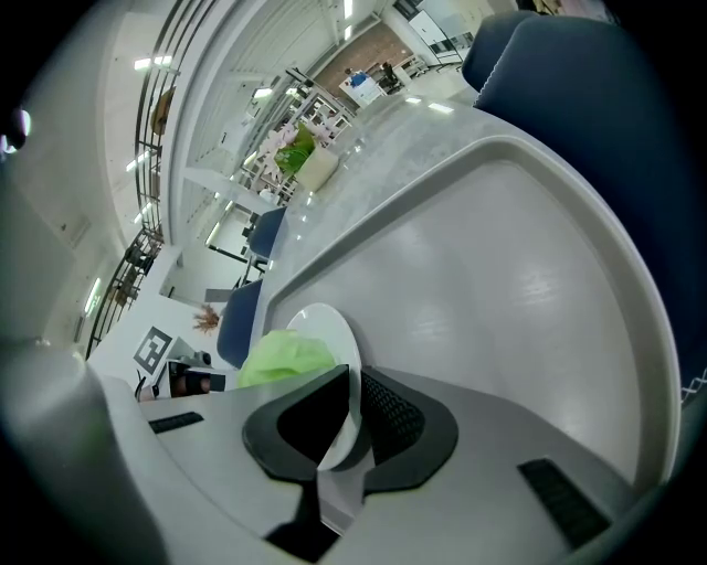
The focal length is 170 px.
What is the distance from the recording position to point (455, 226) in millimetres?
104

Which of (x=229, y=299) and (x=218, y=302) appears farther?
(x=218, y=302)

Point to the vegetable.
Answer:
(282,359)

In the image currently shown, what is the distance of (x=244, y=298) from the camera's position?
0.606m

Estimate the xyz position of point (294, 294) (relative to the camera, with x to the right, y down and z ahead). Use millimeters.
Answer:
(-98, 10, 261)

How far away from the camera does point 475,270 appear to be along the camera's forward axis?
0.286 ft

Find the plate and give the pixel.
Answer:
[320,327]

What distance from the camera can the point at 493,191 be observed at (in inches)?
3.41

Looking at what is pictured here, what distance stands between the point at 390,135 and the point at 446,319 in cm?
35.9

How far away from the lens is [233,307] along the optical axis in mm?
574

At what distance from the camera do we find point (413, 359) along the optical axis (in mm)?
99

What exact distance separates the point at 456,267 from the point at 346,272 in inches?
4.42

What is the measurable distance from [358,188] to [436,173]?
0.596 feet

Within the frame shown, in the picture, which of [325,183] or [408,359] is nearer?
[408,359]

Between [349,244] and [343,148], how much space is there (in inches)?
19.71

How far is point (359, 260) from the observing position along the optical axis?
6.70 inches

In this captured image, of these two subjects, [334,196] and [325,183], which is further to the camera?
[325,183]

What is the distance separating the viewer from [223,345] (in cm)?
48.7

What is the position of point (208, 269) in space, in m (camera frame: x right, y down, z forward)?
(-4.936, -0.621, 4.541)
